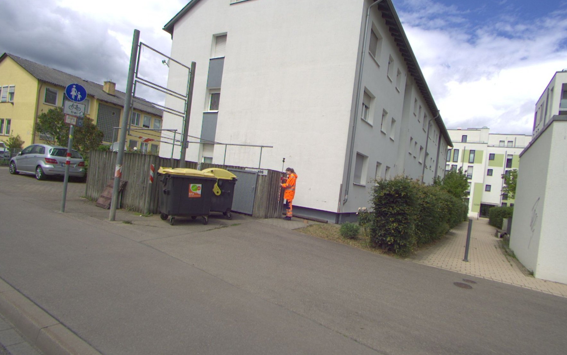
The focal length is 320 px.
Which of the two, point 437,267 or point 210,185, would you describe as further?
point 210,185

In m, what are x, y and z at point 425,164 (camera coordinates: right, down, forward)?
(12.70, -1.10, 27.80)

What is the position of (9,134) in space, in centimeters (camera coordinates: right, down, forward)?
(-2790, -419, 3327)

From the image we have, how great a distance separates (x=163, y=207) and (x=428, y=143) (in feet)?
84.9

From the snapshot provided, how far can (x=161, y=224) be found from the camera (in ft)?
26.1

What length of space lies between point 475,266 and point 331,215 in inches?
224

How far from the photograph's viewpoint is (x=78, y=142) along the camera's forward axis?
60.6 ft

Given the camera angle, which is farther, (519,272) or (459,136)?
(459,136)

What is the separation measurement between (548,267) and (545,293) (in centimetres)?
161

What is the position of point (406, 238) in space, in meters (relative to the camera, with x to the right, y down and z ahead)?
(3.03, 1.45, 7.63)

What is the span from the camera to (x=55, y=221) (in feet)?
22.5

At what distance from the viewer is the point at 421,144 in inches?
1009

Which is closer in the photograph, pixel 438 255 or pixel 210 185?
pixel 210 185

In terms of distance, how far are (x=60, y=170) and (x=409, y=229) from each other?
14900mm

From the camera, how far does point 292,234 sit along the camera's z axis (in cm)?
862

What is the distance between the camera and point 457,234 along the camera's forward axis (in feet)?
55.2

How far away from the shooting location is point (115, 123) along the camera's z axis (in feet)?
122

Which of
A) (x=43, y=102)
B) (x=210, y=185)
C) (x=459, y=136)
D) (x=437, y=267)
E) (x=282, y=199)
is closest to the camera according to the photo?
(x=437, y=267)

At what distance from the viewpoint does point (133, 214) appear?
29.1 ft

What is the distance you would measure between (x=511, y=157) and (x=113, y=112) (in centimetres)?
6444

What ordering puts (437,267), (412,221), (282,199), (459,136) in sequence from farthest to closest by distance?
(459,136) > (282,199) > (412,221) > (437,267)

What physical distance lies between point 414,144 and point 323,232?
16.7 meters

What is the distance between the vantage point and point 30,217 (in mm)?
6955
